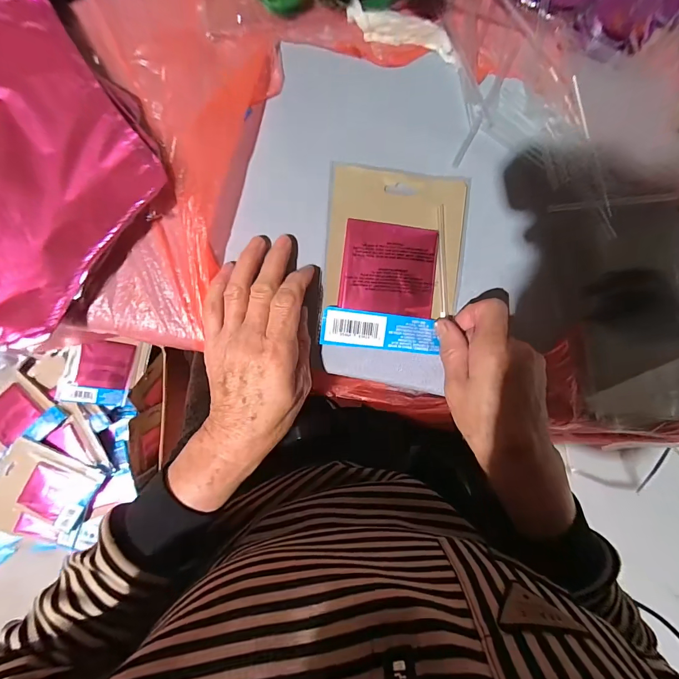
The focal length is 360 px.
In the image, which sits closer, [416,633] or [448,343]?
[416,633]

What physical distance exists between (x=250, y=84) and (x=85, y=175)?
0.465 ft

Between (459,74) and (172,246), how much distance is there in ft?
0.921

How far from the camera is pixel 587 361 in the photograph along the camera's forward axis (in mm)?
333

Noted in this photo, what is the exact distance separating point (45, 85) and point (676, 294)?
1.815 ft

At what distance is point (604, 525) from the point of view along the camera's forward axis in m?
0.658

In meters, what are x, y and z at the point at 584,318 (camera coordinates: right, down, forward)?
(0.226, -0.020, 0.331)

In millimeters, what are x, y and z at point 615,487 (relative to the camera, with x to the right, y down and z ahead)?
(494, 264, 645)

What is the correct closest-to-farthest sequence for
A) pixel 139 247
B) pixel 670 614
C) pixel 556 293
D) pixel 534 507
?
pixel 534 507, pixel 139 247, pixel 556 293, pixel 670 614

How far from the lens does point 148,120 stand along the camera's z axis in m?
0.276

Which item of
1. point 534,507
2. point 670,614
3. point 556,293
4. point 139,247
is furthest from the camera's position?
point 670,614

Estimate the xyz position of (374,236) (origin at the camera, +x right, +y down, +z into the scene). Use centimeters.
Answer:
(2.9, -8.6, 30.0)

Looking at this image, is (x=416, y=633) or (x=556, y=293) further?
(x=556, y=293)

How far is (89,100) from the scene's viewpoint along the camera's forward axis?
0.861ft

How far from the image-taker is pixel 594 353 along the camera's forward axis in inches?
13.17

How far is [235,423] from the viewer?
26.7 cm

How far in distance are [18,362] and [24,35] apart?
54.2cm

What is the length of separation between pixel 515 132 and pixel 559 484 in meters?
0.291

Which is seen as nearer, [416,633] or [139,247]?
[416,633]

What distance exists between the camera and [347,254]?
0.992ft

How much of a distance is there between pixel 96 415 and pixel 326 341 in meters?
0.546

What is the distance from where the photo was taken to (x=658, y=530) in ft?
1.893

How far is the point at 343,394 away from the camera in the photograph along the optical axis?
393mm
